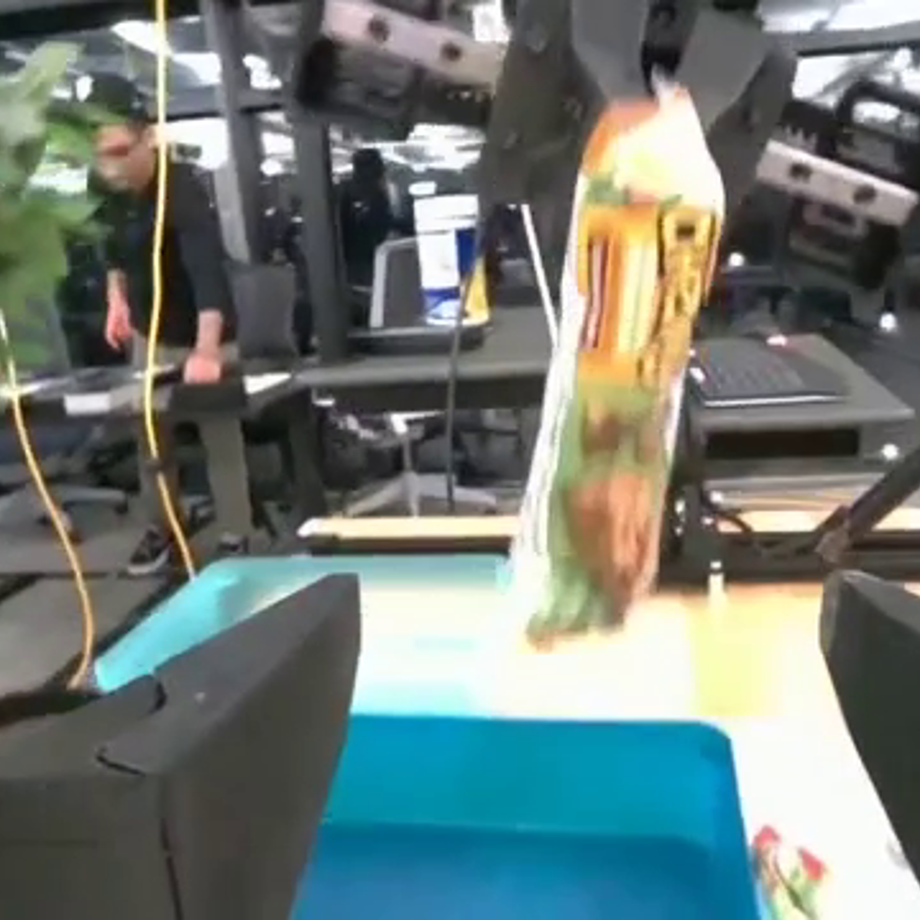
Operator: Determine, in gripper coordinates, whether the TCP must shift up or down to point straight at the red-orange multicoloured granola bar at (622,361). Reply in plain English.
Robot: Move up.
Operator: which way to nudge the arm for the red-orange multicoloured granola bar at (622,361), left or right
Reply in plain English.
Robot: My answer: right.
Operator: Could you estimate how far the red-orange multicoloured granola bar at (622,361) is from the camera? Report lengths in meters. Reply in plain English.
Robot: Its depth is about 0.155 m.
